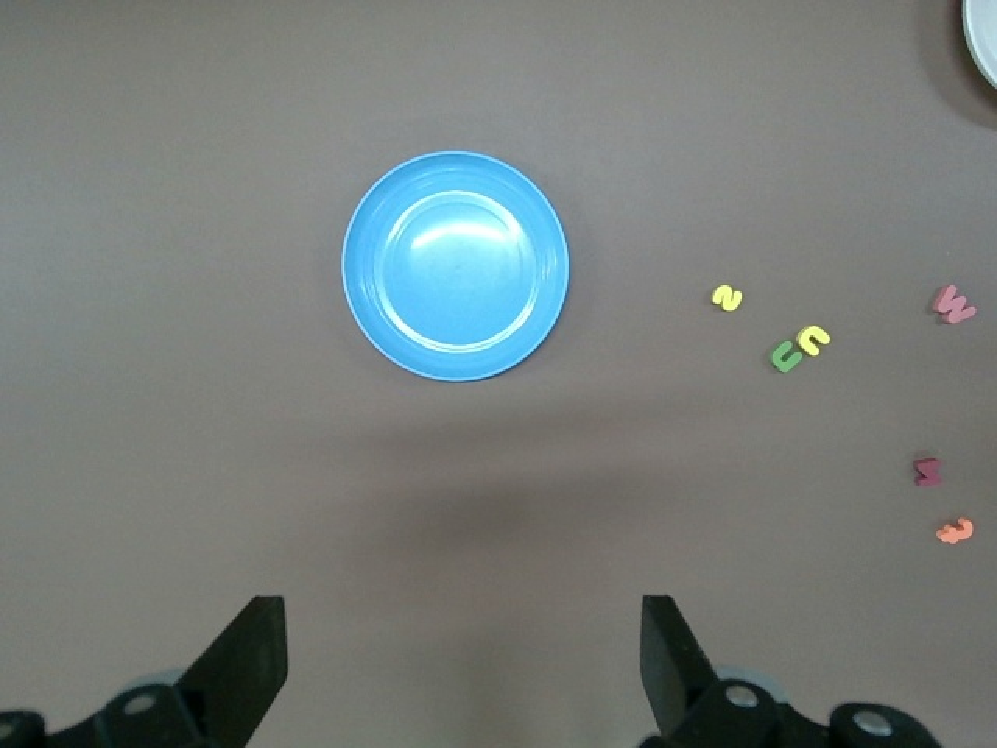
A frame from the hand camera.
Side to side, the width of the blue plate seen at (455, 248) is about 8 in.
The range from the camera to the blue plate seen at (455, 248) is 21 in.
